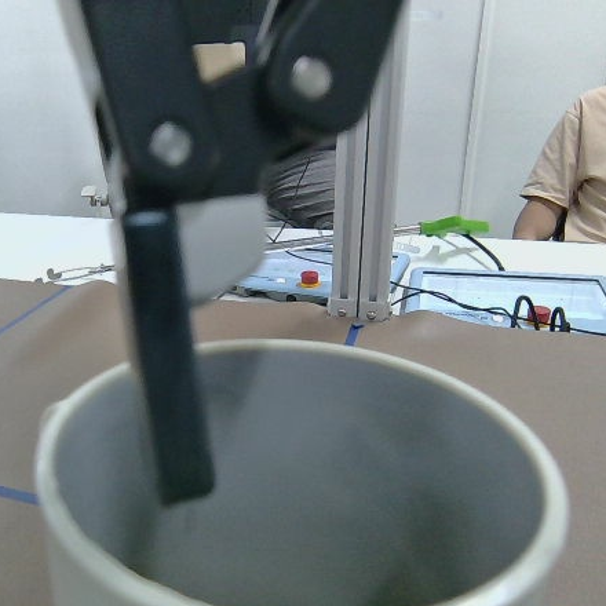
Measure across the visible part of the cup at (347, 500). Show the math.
Actual span ≈ 8.5 cm
Edge pixels: (40, 500), (566, 500)
Span in pixels = 566 - 40 = 526 px
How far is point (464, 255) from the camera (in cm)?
122.1
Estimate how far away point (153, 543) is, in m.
0.14
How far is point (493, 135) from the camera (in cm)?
232.5
